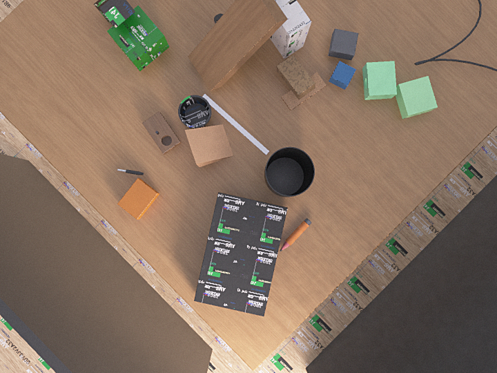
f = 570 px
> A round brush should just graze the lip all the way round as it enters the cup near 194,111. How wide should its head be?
roughly 58 mm
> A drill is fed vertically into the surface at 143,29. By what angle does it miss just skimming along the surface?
roughly 90°
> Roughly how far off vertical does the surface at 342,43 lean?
roughly 90°
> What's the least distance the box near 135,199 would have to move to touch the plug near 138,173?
roughly 7 mm
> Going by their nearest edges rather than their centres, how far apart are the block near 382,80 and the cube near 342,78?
roughly 20 mm
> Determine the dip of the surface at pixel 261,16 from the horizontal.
roughly 48°
